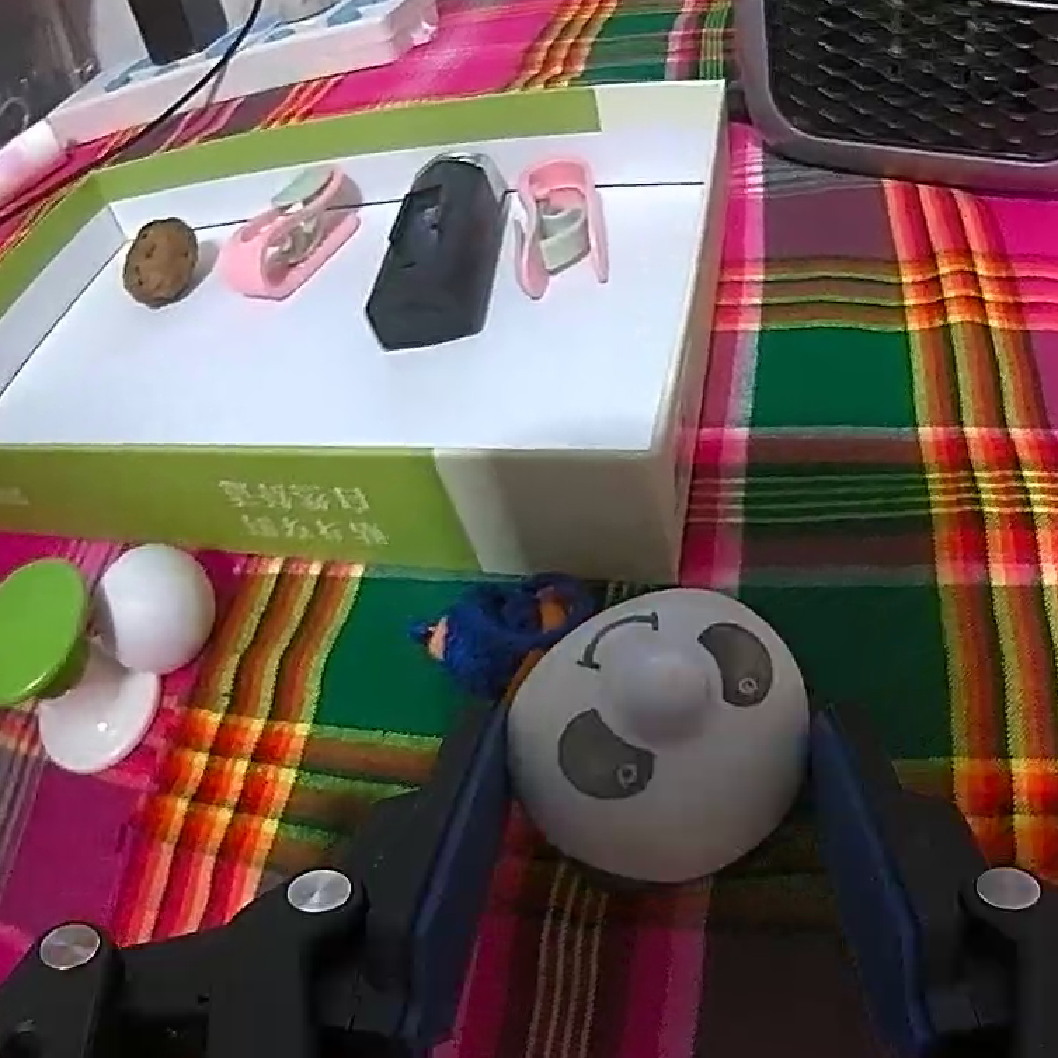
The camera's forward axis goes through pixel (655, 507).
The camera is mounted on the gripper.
Camera-frame coordinates of the grey panda-faced ball (x right, y down, z forward), in m? (0.001, 0.029, 0.109)
